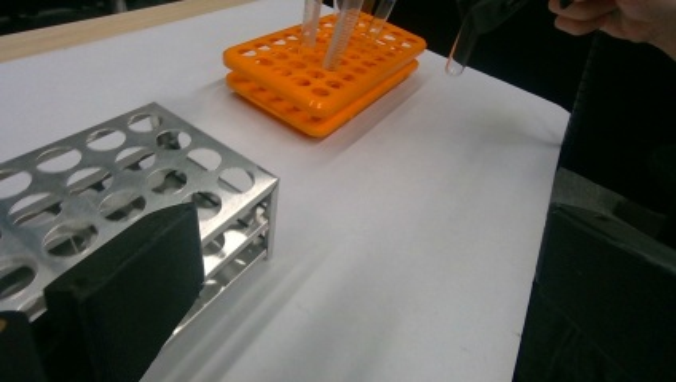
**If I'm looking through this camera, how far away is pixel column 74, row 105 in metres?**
0.304 m

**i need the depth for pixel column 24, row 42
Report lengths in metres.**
0.392 m

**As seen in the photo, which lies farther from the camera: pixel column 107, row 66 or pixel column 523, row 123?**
pixel column 523, row 123

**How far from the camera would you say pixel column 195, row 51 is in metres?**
0.408 m

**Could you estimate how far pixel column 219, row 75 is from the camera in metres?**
0.383 m

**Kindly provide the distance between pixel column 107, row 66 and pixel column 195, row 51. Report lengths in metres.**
0.095 m

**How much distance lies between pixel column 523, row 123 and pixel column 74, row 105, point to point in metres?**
0.497 m

